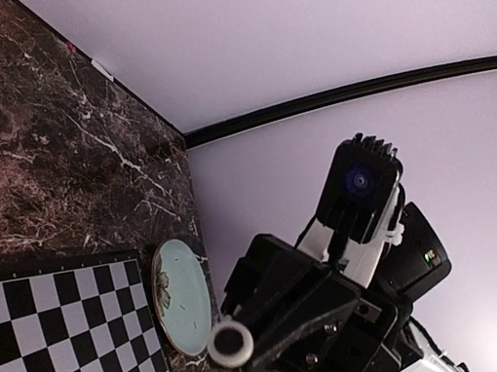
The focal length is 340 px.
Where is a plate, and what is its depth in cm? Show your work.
Position in the image: (182, 303)
Edges: (167, 241), (195, 355)
Apparent size = √((195 - 167)² + (355 - 241)²) = 117 px
True size ≈ 19.2 cm
Distance = focal length · true size / apparent size = 340 · 19.2 / 117 = 55.8 cm
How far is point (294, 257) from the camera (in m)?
0.182
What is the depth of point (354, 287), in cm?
17.2
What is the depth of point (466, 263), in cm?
68.2
